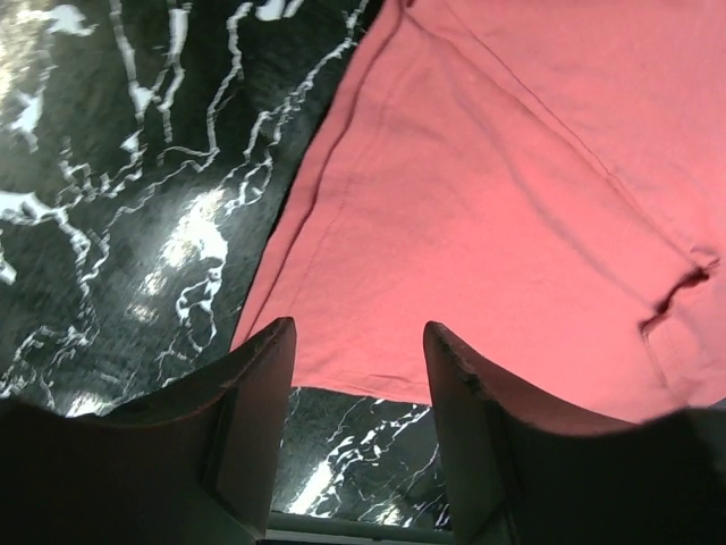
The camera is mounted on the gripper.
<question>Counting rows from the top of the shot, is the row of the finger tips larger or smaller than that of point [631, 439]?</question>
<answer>smaller</answer>
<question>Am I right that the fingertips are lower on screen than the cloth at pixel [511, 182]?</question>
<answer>yes</answer>
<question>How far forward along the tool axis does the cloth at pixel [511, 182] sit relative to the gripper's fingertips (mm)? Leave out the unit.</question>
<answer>142</answer>
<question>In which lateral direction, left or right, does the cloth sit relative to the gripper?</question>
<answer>right</answer>
